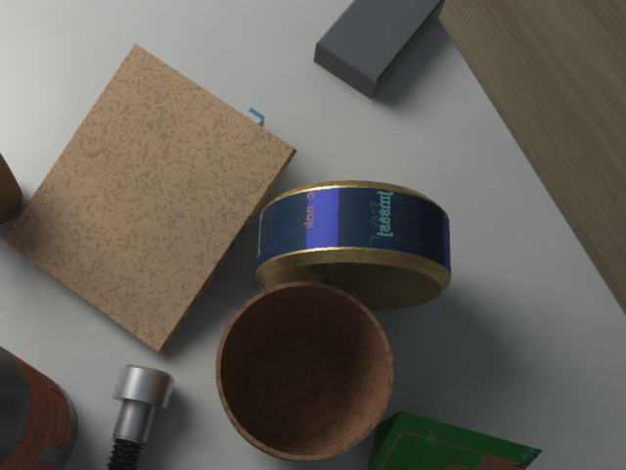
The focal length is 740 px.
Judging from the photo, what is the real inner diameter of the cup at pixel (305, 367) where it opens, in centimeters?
6.7
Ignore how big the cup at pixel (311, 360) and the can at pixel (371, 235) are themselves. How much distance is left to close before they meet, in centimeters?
0.3
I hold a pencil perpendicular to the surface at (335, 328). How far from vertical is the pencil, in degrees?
77
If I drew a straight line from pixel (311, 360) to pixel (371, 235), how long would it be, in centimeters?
8.8
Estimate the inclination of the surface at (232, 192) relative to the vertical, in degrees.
70
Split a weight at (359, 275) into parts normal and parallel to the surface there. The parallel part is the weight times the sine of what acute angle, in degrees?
90
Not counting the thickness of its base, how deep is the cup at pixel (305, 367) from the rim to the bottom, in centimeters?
5.6
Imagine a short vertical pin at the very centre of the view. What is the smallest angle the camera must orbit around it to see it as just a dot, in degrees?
21
